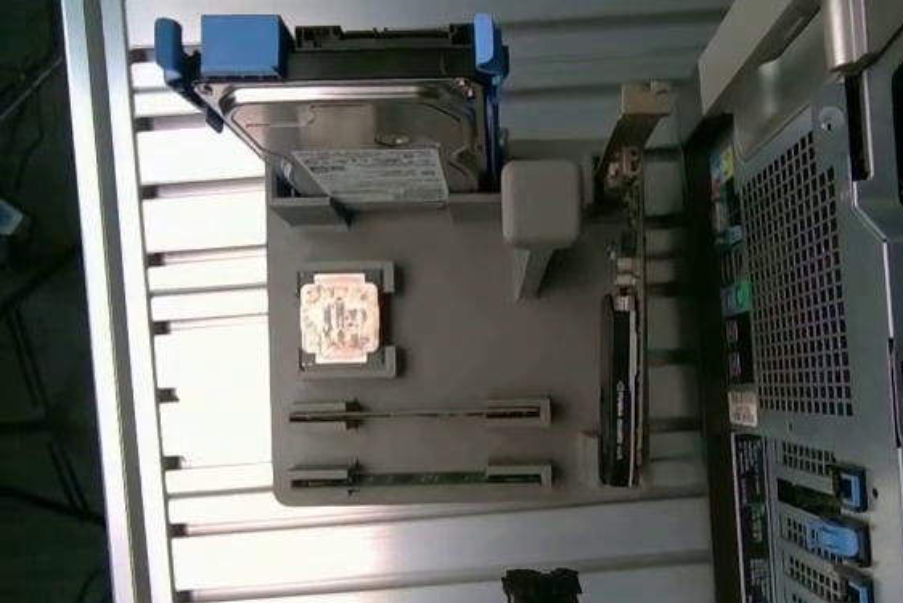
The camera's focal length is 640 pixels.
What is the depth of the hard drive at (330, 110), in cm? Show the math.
True size ≈ 10.9 cm
Edges: (203, 110), (497, 110)
Size in pixels = 497 - 203 = 294 px
Distance from the camera = focal length × true size / size in pixels = 640 × 10.9 / 294 = 23.7 cm
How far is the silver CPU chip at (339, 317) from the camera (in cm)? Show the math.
True size ≈ 4.9 cm
Edges: (339, 274), (339, 362)
Size in pixels = 362 - 274 = 88 px
Distance from the camera = focal length × true size / size in pixels = 640 × 4.9 / 88 = 35.6 cm
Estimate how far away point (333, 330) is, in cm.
34.7
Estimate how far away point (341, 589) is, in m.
0.37
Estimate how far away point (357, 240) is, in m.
0.36
